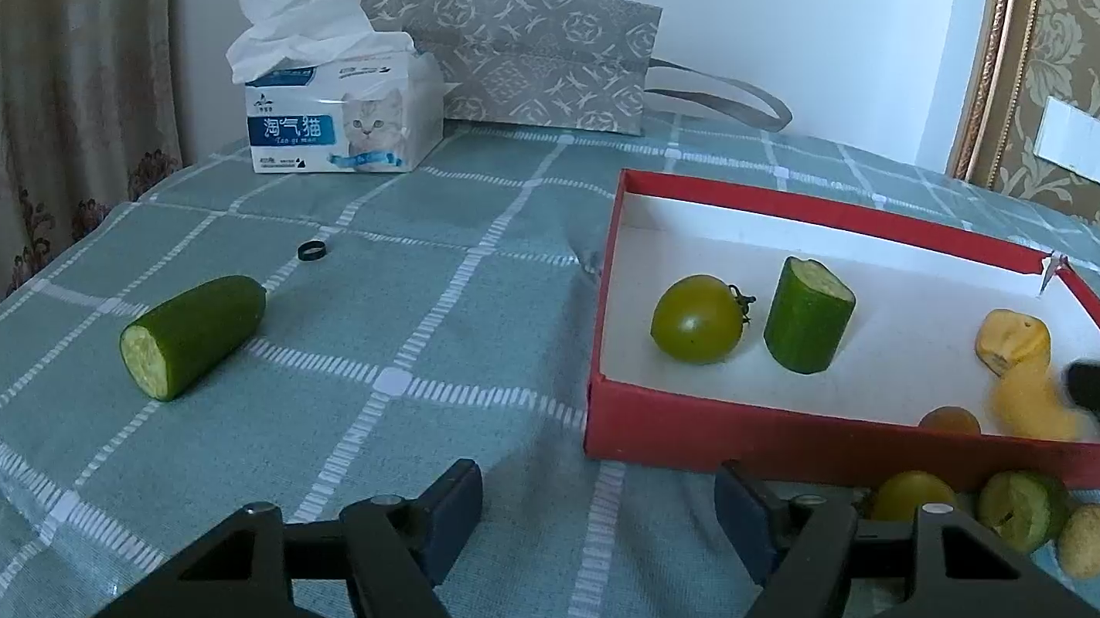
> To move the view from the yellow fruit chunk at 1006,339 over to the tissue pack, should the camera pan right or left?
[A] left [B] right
A
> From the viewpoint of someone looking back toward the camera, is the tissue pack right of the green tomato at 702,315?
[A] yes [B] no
A
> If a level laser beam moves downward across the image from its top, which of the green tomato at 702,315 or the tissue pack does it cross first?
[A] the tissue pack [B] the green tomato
A
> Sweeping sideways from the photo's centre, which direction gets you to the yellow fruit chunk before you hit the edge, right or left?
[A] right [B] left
A
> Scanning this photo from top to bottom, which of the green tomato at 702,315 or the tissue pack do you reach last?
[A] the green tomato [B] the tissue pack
A
